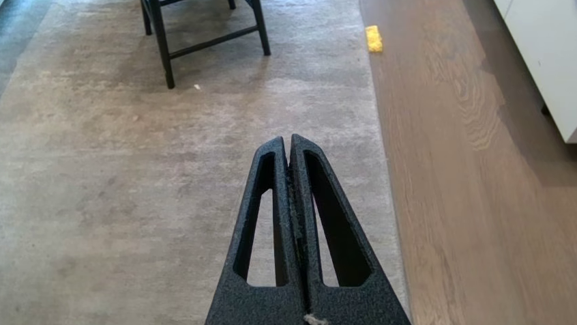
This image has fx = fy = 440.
The distance of the point at [385, 180] from the rug at pixel [140, 194] is about 75 cm.
The point at [467, 234] lies at roughly 125 cm from the camera.
In this image, the depth of the rug at pixel [140, 194] is roughly 135 cm.
From the lens, the point at [533, 220] is about 128 cm away.
Between the point at [385, 180] and the point at [152, 278], the one that lies farther from the camera is the point at [385, 180].
By my estimate, the point at [551, 62] is 137 cm from the camera.
